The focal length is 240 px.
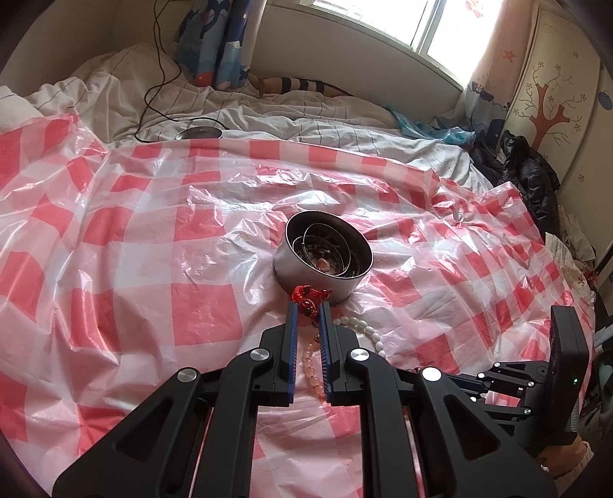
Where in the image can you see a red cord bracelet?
(308, 297)

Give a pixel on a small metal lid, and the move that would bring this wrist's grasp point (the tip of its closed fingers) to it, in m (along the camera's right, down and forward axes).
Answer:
[199, 133], offset (-0.220, -0.279, 0.289)

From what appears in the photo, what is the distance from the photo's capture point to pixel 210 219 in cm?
25.2

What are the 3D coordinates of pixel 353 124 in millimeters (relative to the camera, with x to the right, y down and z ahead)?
(166, -428, 715)

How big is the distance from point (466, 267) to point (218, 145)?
0.488 meters

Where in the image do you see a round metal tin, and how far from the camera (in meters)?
(324,261), 0.258 meters

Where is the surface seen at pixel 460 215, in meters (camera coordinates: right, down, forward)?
(0.414, -0.092, 0.525)

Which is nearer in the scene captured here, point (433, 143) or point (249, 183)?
point (249, 183)

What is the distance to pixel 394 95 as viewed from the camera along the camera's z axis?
0.912m

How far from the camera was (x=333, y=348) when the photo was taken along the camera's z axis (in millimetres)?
83

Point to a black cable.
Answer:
(162, 83)

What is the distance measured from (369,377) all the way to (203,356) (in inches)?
5.43

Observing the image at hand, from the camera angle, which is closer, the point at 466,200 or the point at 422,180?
the point at 422,180

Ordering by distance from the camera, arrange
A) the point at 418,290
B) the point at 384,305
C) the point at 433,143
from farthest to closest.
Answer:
the point at 433,143, the point at 418,290, the point at 384,305

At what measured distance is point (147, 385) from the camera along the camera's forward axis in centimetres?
12.5

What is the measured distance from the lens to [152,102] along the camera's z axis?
0.427m

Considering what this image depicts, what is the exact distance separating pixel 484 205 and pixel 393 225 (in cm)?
53.6

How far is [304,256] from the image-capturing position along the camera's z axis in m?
0.253

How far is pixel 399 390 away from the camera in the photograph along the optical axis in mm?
63

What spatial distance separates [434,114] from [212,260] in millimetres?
1396

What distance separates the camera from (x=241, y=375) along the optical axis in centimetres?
6.7
